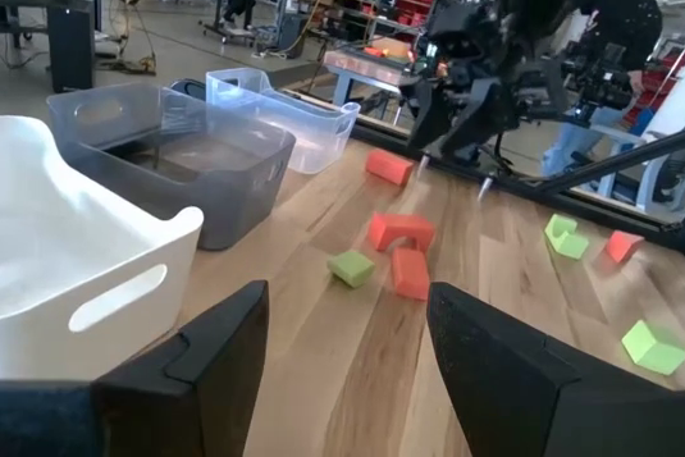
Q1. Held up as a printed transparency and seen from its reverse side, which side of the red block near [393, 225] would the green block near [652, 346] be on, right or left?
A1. left

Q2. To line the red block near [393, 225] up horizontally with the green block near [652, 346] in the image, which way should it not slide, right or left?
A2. left

